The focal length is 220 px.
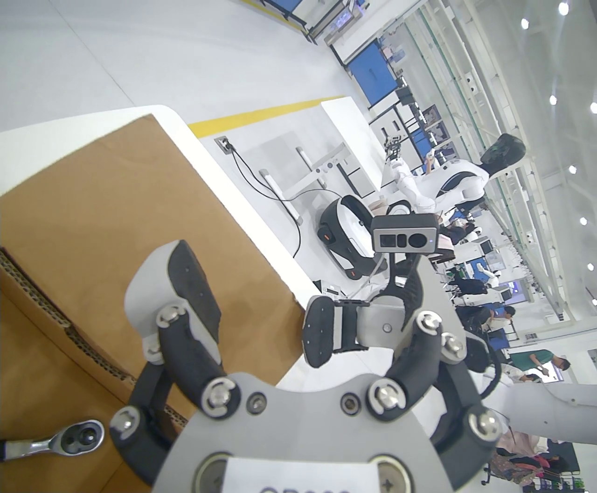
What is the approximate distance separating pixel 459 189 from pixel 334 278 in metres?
1.072

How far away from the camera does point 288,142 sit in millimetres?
2149

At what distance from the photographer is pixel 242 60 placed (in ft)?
6.707

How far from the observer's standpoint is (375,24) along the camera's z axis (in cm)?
489.3

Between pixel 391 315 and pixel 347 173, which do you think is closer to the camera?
pixel 391 315

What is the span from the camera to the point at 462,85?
193.97 inches

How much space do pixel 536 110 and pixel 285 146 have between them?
5.356 metres

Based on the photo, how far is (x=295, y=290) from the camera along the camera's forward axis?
1.738ft

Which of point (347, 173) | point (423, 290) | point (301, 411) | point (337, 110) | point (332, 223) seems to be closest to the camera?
point (301, 411)

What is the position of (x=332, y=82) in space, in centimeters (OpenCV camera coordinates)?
(56.7, -325.9, 430.2)

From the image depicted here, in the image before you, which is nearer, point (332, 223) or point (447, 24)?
point (332, 223)

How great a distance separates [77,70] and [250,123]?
1.083 metres

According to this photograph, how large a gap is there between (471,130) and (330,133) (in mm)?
4445

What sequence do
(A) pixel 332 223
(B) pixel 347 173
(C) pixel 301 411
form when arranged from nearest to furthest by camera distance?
(C) pixel 301 411 < (A) pixel 332 223 < (B) pixel 347 173

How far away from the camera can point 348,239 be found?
1.733m

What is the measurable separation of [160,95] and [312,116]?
204.2 cm

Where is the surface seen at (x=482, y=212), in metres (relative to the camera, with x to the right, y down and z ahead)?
(4.176, -0.799, 5.039)

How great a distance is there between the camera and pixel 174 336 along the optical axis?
7.2 centimetres

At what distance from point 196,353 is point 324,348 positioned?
0.477 feet

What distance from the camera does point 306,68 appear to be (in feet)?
11.209

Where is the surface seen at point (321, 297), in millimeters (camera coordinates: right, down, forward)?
(15, 44, 195)

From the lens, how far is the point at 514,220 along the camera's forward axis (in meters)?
4.812

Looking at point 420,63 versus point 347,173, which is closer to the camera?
point 347,173
